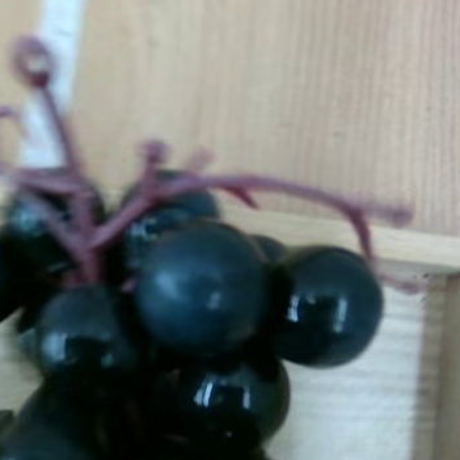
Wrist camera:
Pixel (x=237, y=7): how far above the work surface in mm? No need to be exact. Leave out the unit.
0
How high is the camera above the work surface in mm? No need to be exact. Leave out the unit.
148
